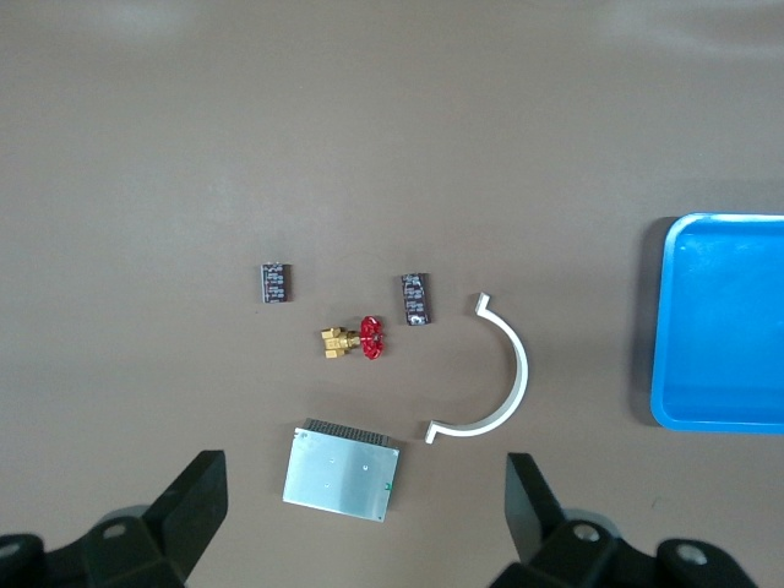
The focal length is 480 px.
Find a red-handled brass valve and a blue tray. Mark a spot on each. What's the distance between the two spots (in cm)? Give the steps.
Red-handled brass valve: pixel (338, 339), depth ~ 57.7 cm
Blue tray: pixel (719, 333), depth ~ 58.9 cm
Difference in the image plane ~ 47.4 cm
Depth difference = 58.9 - 57.7 = 1.2 cm
Straight-line distance = sqrt(difference in the image plane**2 + depth difference**2) = sqrt(47.4**2 + 1.2**2) = 47.4 cm
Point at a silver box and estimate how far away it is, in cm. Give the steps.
Pixel: (341, 466)
Edges: (290, 458), (392, 480)
Apparent size = sqrt((392 - 290)**2 + (480 - 458)**2) = 104 px
Actual size ~ 12.7 cm
Depth = focal length * actual size / apparent size = 480 * 12.7 / 104 = 58.6 cm
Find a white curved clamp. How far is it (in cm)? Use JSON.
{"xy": [496, 419], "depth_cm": 58.3}
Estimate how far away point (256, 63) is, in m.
0.566
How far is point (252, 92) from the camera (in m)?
0.569
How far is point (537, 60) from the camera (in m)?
0.560
